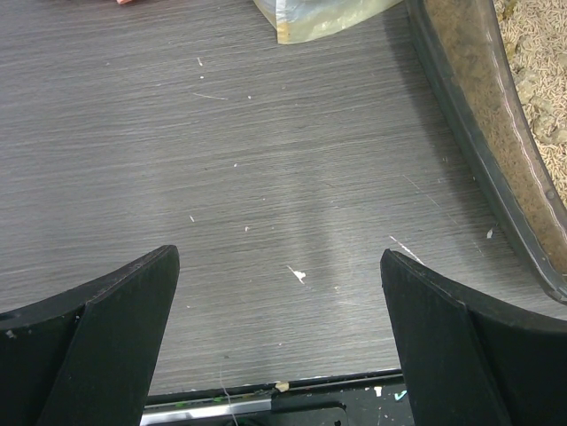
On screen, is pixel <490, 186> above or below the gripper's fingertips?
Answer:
Above.
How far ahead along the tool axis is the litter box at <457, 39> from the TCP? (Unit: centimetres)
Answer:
About 20.0 cm.
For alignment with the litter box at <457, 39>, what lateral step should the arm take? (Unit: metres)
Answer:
0.140 m right.
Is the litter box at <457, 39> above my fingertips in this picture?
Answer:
Yes.
